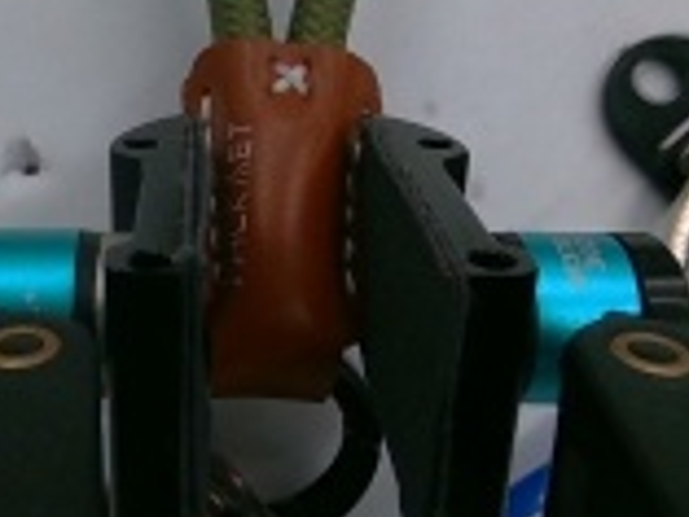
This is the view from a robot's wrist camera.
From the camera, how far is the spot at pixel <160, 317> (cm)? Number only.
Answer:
6.9
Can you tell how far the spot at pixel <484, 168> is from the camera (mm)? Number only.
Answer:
129
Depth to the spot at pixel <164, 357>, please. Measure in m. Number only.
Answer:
0.070
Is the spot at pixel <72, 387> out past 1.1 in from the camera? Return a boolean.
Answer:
True
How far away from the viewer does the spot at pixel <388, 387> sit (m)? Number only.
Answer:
0.088
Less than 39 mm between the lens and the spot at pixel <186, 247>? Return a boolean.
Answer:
False
